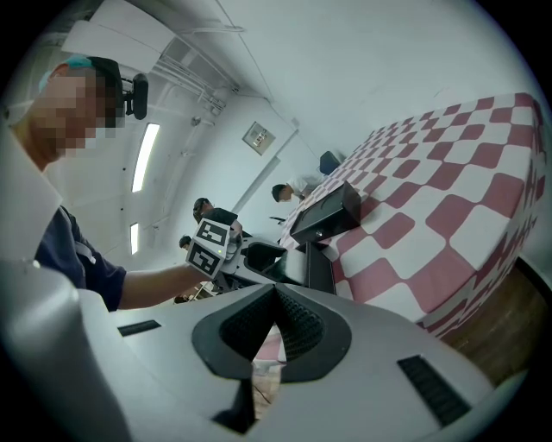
Query: depth check: the point at (207, 108) beyond the point at (211, 192)?
[a] No [b] Yes
Result: [a] No
Query: i need the depth for the point at (371, 167)
[a] 0.87 m [b] 0.46 m [c] 0.24 m
Result: [b] 0.46 m
Query: In three-dimensional space, how far apart are the point at (380, 291) and the point at (194, 140)?
[a] 2.20 m [b] 1.38 m [c] 3.48 m [d] 5.53 m
Result: [c] 3.48 m
Query: Estimate how far from the lens the point at (194, 140) is.
[a] 1.47 m [b] 2.34 m
Result: [b] 2.34 m
Query: What's the camera depth reading for the point at (308, 111)?
[a] 1.35 m [b] 3.04 m [c] 2.03 m
Result: [a] 1.35 m
Query: Could you tell me how far apart the point at (308, 111) and the point at (210, 170) really are?
[a] 3.65 m [b] 8.32 m [c] 2.42 m [d] 5.51 m
Result: [c] 2.42 m
Query: Tell me the distance between the point at (207, 108) and the point at (371, 167).
[a] 4.30 m [b] 6.21 m [c] 2.07 m [d] 2.98 m
Result: [d] 2.98 m
Query: How far back from the lens is the point at (210, 170)?
[a] 11.82 m [b] 5.71 m [c] 2.76 m
Result: [c] 2.76 m
